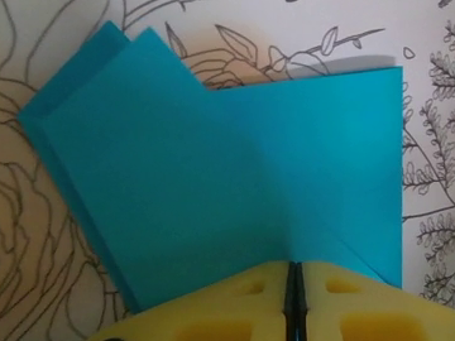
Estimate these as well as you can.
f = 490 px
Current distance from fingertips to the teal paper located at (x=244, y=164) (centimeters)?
3 cm

